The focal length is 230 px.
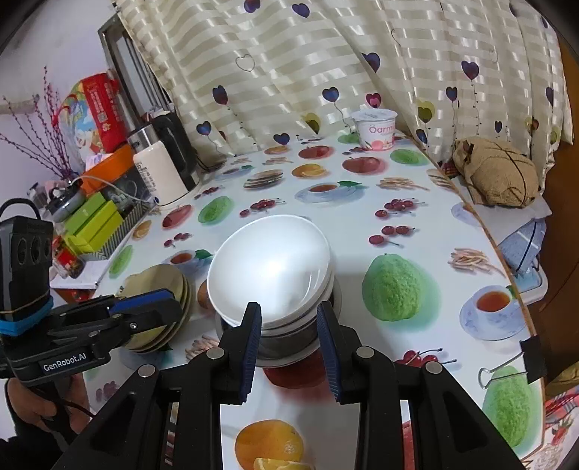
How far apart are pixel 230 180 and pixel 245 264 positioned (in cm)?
40.5

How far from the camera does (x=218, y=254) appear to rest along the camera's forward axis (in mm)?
212

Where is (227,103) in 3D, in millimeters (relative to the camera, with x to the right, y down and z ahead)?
(-174, -381, 569)

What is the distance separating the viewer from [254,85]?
1.675 feet

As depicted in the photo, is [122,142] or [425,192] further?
[122,142]

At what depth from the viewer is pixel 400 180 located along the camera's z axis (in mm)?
382

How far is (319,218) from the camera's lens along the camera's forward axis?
1.169ft

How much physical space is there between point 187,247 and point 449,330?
417 mm

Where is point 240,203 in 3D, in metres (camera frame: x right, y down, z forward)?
(-0.099, -0.065, 0.460)

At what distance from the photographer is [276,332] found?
159 mm

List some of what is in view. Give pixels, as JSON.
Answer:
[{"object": "binder clip", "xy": [512, 364]}]

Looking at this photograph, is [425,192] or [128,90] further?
[128,90]

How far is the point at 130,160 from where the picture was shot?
1.912 feet

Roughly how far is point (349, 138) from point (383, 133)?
14.8 cm

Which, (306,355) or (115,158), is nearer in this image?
(306,355)

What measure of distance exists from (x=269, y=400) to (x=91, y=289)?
573 millimetres

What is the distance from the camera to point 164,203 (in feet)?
1.79

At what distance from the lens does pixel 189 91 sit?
539mm
